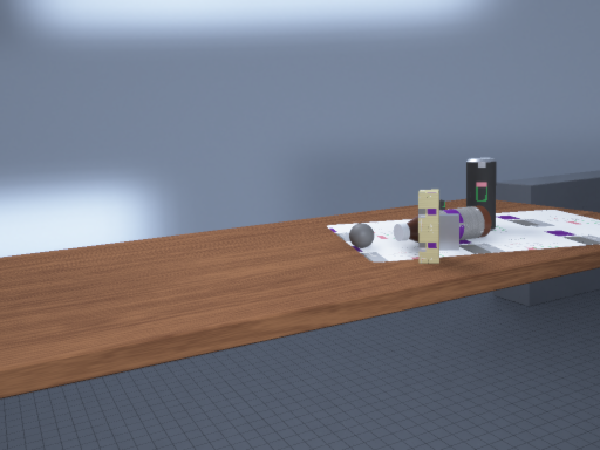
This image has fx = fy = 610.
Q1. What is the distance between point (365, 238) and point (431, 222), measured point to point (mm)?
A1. 149 mm

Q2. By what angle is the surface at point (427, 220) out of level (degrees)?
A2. 90 deg

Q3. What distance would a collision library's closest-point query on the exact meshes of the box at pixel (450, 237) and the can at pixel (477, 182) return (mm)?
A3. 157 mm

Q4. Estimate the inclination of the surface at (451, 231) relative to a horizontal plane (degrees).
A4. 90 deg

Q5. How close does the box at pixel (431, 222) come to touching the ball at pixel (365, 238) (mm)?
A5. 99 mm

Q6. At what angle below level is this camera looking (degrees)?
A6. 10 deg

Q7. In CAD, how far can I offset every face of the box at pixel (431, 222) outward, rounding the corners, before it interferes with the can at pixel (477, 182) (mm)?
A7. 222 mm

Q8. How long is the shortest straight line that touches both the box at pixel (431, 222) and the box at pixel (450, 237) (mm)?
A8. 51 mm

